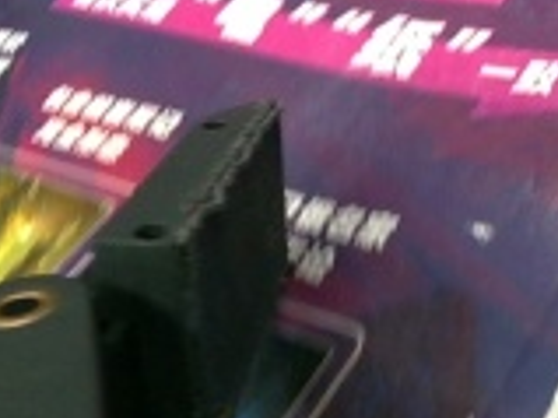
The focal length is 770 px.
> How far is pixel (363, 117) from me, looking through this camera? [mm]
That's 108 mm.
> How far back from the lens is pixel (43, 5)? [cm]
Looks like 17.2 cm.
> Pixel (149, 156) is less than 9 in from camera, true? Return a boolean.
True
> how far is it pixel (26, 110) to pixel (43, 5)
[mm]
Straight line: 37 mm.
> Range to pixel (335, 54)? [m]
Maybe 0.122 m.
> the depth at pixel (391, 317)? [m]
Pixel (391, 317) sits about 0.086 m away.
